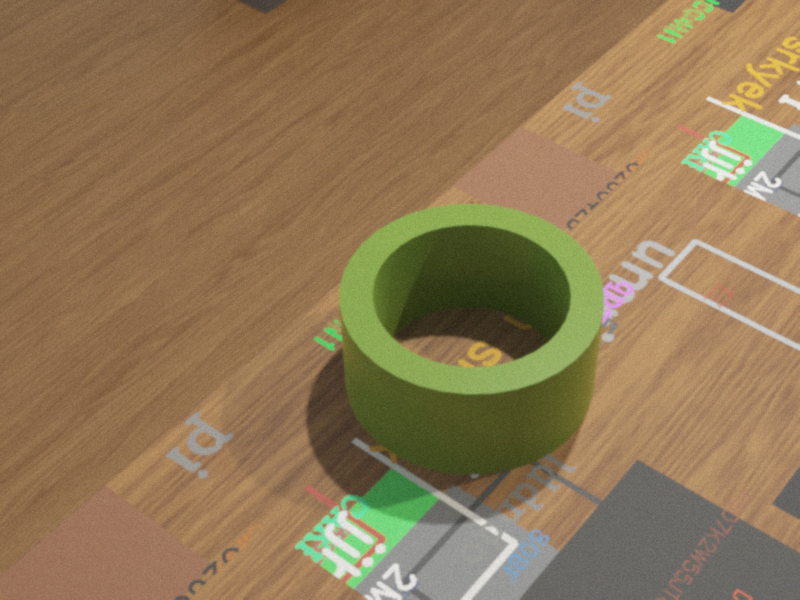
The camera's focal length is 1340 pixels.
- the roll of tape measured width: 96 millimeters.
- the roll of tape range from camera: 559 millimeters.
